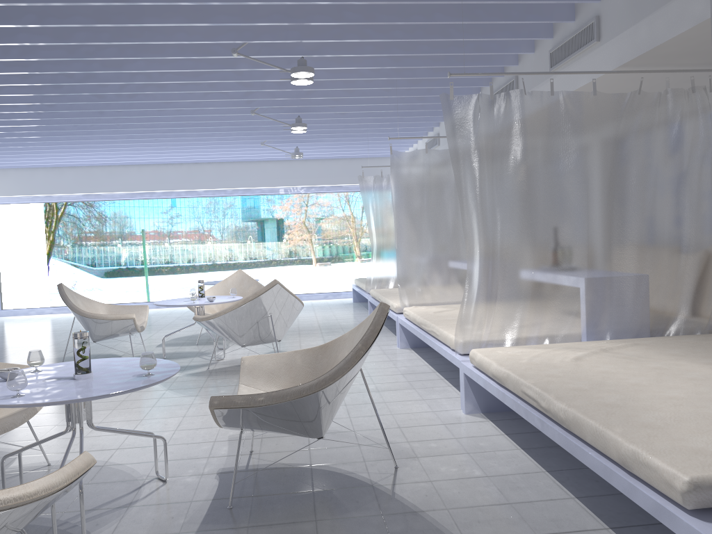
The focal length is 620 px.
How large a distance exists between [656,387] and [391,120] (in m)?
5.66

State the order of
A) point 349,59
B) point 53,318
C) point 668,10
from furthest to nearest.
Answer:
point 53,318 → point 349,59 → point 668,10

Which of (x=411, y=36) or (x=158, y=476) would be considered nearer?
(x=158, y=476)

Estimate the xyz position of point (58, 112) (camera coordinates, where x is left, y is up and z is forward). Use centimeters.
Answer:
(314, 163, 651)

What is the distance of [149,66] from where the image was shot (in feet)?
16.1

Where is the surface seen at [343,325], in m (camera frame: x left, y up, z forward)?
(0.15, -0.71, 7.56)

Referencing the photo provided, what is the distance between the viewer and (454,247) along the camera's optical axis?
5861mm

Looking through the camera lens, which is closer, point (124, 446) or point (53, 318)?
point (124, 446)

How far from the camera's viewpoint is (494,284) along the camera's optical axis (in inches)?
143

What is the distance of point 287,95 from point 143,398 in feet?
10.6

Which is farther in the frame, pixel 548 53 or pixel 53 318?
pixel 53 318

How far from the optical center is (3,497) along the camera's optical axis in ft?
4.67

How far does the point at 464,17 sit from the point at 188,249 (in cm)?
918

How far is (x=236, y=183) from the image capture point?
1054 cm

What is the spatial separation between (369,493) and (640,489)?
112 cm

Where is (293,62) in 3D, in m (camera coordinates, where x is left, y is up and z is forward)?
(0.51, 1.67, 5.02)

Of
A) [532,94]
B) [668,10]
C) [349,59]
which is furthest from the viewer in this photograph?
[349,59]

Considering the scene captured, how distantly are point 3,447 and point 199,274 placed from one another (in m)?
9.05

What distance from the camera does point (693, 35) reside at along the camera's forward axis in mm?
3115

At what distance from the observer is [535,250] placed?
11.9 feet

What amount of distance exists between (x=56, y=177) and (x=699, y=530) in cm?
1069

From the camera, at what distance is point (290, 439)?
3265 millimetres

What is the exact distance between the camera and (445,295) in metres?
5.90
